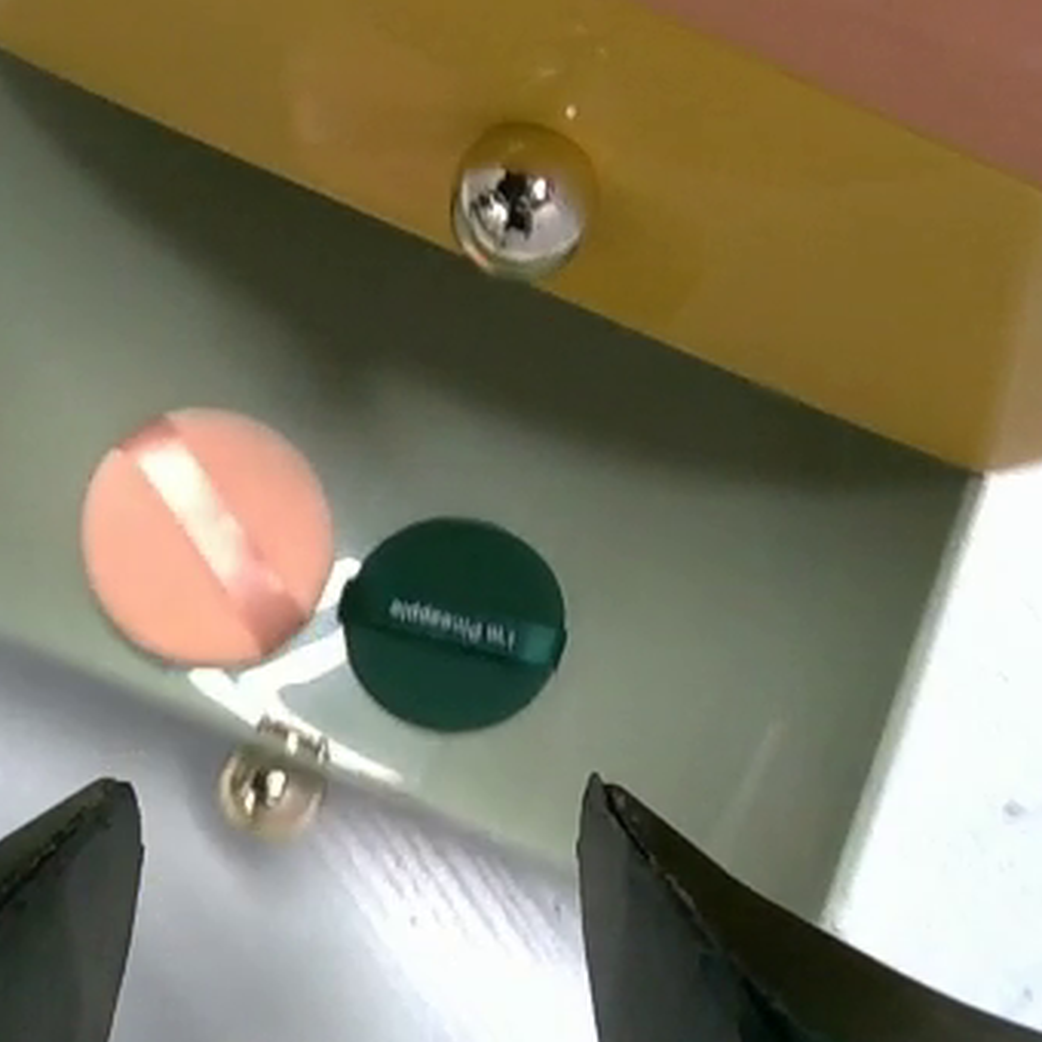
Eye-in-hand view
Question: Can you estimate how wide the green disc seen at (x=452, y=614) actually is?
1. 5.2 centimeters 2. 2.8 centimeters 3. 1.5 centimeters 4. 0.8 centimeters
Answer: 1.

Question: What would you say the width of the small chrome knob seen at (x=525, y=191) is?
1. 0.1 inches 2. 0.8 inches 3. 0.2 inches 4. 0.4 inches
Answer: 2.

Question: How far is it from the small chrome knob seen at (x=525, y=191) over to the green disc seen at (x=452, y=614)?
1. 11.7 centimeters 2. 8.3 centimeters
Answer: 1.

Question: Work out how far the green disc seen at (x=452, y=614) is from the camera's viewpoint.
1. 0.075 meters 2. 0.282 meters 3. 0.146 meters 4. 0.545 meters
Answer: 2.

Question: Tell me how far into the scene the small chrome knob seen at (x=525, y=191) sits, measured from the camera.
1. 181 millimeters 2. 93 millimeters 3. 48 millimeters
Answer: 1.

